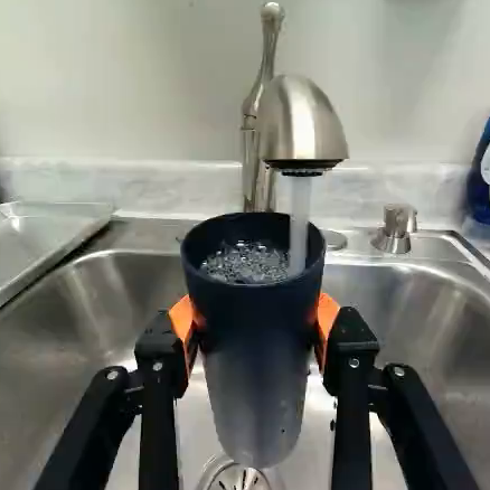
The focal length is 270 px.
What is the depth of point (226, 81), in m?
0.40
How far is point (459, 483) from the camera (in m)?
0.08
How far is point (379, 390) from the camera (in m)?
0.12
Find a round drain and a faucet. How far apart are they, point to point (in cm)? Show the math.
Round drain: pixel (228, 484), depth: about 33.4 cm
Faucet: pixel (291, 130), depth: about 14.8 cm
Offset across the image: about 36.8 cm
Depth offset = 33.4 - 14.8 = 18.6 cm
Total distance = sqrt(offset across the image^2 + depth offset^2) = sqrt(36.8^2 + 18.6^2) = 41.2 cm
